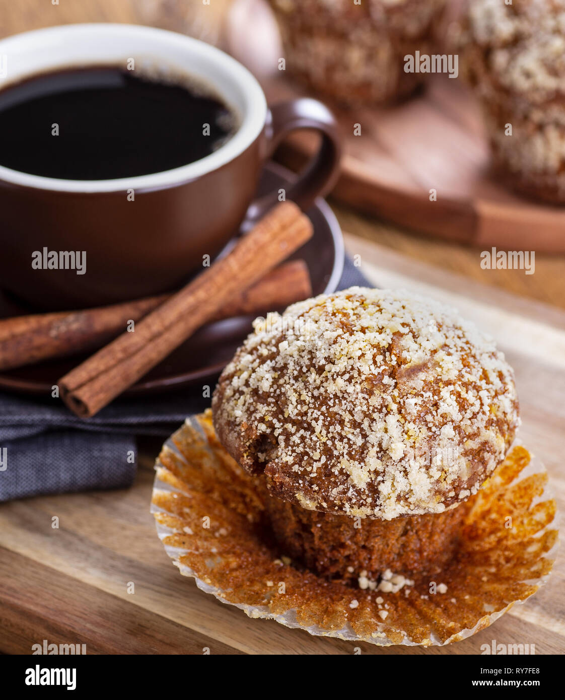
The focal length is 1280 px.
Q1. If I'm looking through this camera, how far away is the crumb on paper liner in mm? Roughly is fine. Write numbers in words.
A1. Three hundred six millimetres.

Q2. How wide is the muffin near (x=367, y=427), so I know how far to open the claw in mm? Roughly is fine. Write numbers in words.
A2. Sixty-eight millimetres.

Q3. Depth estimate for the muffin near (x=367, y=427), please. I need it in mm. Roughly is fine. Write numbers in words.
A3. Two hundred ninety-four millimetres.

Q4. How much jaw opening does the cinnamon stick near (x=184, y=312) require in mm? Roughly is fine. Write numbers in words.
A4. Eleven millimetres.

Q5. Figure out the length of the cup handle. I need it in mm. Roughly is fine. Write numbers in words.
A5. Forty-five millimetres.

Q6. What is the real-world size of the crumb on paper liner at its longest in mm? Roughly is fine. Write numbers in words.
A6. Ninety-seven millimetres.

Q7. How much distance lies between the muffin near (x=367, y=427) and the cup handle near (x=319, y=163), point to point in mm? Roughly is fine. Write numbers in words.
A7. One hundred thirty millimetres.

